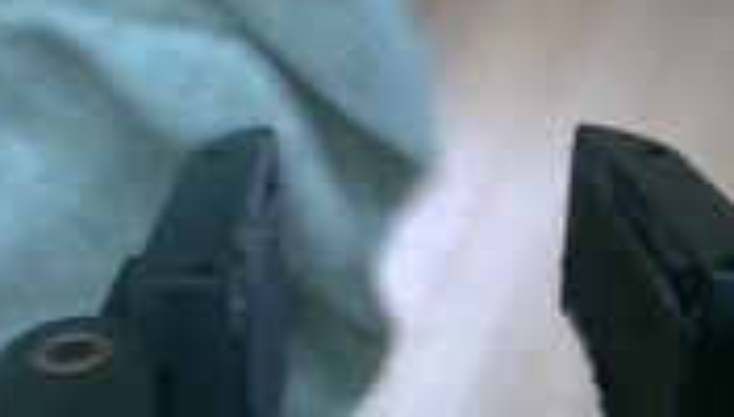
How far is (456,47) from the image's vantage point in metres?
0.173

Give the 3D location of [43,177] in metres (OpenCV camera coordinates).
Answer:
(-0.040, -0.004, 0.111)

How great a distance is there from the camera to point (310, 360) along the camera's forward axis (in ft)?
0.375

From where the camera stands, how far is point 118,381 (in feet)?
0.227

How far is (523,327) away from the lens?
6.69 inches

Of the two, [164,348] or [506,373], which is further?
[506,373]

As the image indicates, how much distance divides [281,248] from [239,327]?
0.092 feet

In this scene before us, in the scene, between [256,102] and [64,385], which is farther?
[256,102]

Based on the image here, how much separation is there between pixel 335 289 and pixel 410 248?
5.3cm

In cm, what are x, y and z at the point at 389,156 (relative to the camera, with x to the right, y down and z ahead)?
(0.3, -0.6, 11.3)

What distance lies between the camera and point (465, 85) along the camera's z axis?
172 mm

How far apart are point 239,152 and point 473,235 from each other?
0.078 m

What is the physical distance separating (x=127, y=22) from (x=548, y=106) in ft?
0.310

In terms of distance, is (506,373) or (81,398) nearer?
(81,398)

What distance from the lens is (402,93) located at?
4.22 inches

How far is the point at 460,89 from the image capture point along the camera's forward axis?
0.172m

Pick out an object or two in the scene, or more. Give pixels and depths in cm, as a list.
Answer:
- grey-green cloth [85, 114]: 11.1 cm

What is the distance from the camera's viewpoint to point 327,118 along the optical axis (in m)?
0.114
